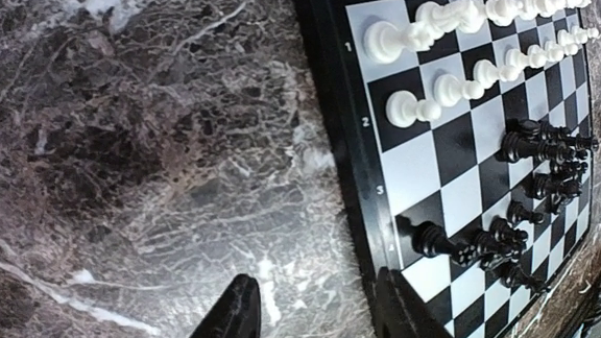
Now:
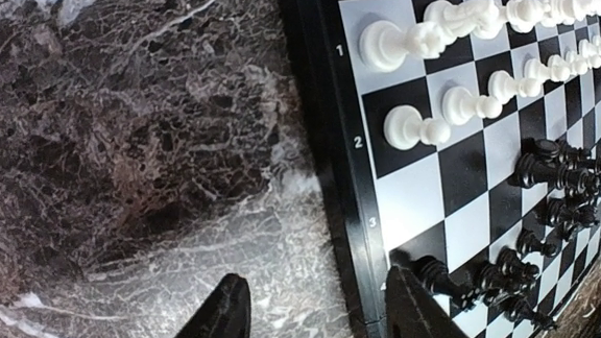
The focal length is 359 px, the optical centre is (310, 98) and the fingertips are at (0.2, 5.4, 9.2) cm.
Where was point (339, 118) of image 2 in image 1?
[349, 102]
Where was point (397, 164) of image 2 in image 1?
[398, 140]
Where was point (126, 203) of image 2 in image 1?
[173, 182]
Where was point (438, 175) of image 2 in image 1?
[433, 150]
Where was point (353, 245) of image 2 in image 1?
[364, 210]
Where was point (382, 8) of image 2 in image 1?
[381, 11]
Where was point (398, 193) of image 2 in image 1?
[400, 165]
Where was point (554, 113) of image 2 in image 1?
[536, 96]
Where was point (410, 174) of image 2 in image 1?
[410, 149]
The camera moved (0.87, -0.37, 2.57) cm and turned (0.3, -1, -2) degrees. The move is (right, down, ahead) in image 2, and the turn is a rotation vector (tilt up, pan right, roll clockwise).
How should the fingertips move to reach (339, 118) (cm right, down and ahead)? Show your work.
In image 1: (349, 102)
Lens distortion: small
With the camera's turn undone = (349, 102) rotated by (-0.3, 1, 2) degrees = (355, 105)
Parallax in x = 355 - 339 = 16 px
Pixels from centre = 355 - 310 = 45 px
Depth = (focal length × move right - pixels from centre × move ahead) / parallax = (359 × 0.87 - 45 × 2.57) / 16 = (312.33 - 115.65) / 16 = 196.68 / 16 = 12.3 cm
Right of the camera = (x - centre x) × depth / focal length = (339 - 310) × 12.3 / 359 = 1.0 cm
Down from the camera = (y - centre y) × depth / focal length = (118 - 98) × 12.3 / 359 = 0.7 cm
From the fingertips = (right, down, depth) - fingertips = (1.0, 0.7, 12.3) - (0.2, 5.4, 9.2) = (0.8, -4.7, 3.1) cm
Between the fingers? no
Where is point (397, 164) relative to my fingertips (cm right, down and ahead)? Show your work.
In image 1: (398, 140)
Lens distortion: small
With the camera's turn undone = (398, 140) rotated by (-0.3, 1, 2) degrees = (403, 145)
Parallax in y = 145 - 164 = -19 px
Pixels from centre = 145 - 98 = 47 px
Depth = (focal length × move down - pixels from centre × move ahead) / parallax = (359 × (-0.37) - 47 × 2.57) / (-19) = (-132.83 - 120.79) / (-19) = -253.62 / (-19) = 13.3 cm
Right of the camera = (x - centre x) × depth / focal length = (397 - 310) × 13.3 / 359 = 3.2 cm
Down from the camera = (y - centre y) × depth / focal length = (164 - 98) × 13.3 / 359 = 2.4 cm
From the fingertips = (right, down, depth) - fingertips = (3.2, 2.4, 13.3) - (0.2, 5.4, 9.2) = (3.0, -3.0, 4.1) cm
Between the fingers? no
